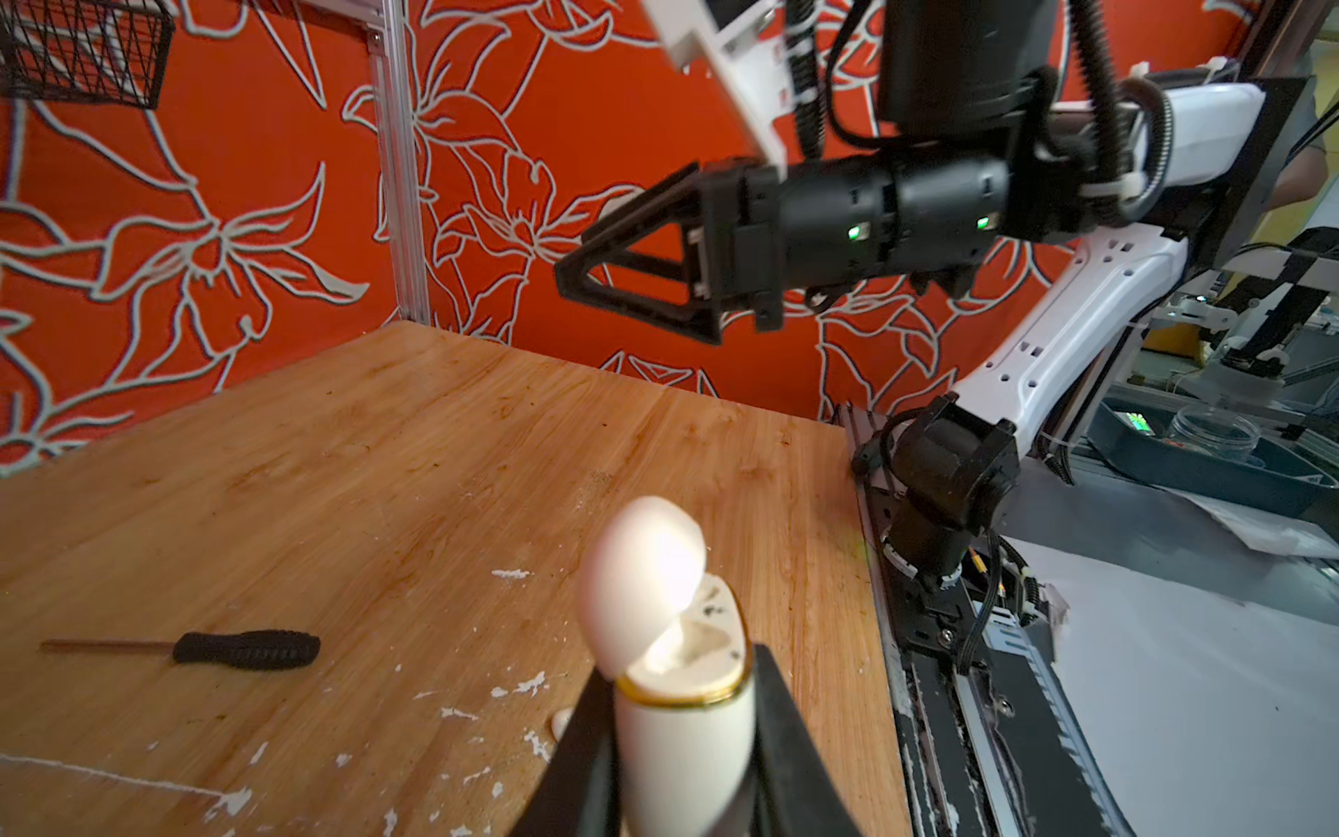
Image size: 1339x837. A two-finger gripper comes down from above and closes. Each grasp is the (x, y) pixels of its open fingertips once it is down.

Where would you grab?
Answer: [[225, 689], [268, 627]]

